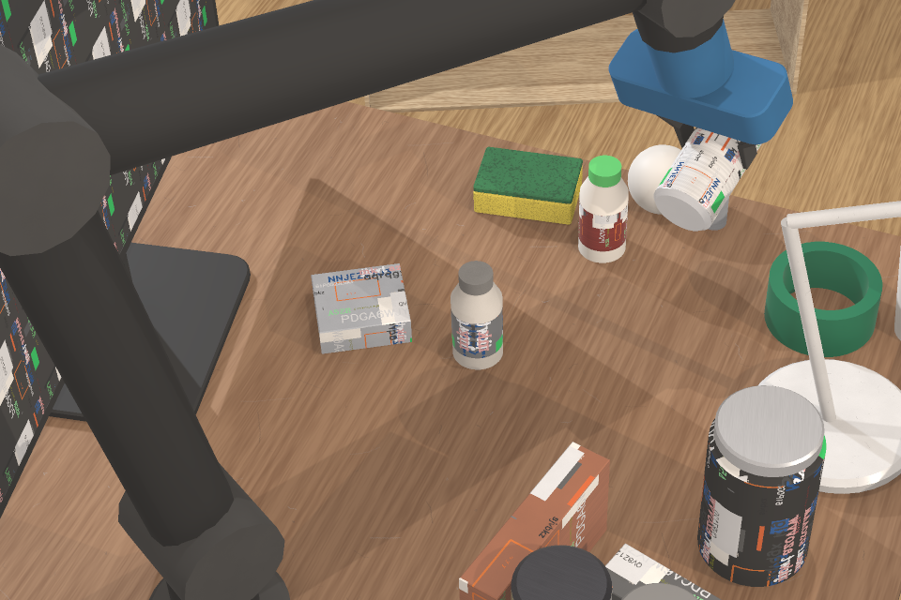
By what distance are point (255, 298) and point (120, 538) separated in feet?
0.96

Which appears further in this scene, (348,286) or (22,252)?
(348,286)

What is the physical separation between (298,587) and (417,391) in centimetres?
22.9

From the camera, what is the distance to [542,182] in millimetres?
1740

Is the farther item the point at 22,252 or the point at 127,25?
the point at 127,25

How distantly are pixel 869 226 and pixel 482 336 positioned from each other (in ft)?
4.57

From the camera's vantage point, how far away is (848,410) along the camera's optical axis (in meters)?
1.55

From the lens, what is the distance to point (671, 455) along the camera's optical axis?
1540mm

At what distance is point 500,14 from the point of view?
1174 mm

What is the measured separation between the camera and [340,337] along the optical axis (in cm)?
162.3

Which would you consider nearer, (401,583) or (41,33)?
(41,33)

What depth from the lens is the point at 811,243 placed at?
164.9cm

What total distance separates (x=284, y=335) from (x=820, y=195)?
1443mm

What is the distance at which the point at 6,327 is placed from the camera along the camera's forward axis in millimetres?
1356

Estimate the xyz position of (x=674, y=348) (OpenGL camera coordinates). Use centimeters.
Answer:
(20.2, -4.4, -162.8)

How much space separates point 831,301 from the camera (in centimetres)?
166.3

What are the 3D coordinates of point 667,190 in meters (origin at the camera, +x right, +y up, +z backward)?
(0.174, 0.088, -1.447)
